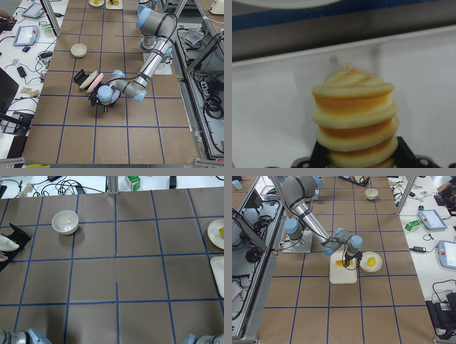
**Question:** Now determine: the point at <439, 81> or the bread at <354, 117>, which is farther from the camera? Answer in JSON.
**Answer:** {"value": "point at <439, 81>"}

**Question:** So how far away from us is the point at <268, 31> in this picture, in inches? Answer in JSON.
**Answer:** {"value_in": 4.9}

**Question:** ok so the point at <270, 108> and the point at <351, 77>, which one is further away from the camera in this shot
Answer in JSON.
**Answer:** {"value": "point at <270, 108>"}

**Question:** Checking: how far is the point at <324, 36> from my camera right now, in inches? Answer in JSON.
**Answer:** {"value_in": 5.0}

**Question:** the depth at the point at <365, 116>, in inches? Answer in JSON.
**Answer:** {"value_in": 4.2}

**Question:** How far away from the viewer does the point at <315, 64> sit, in inches? Answer in JSON.
**Answer:** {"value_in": 5.2}

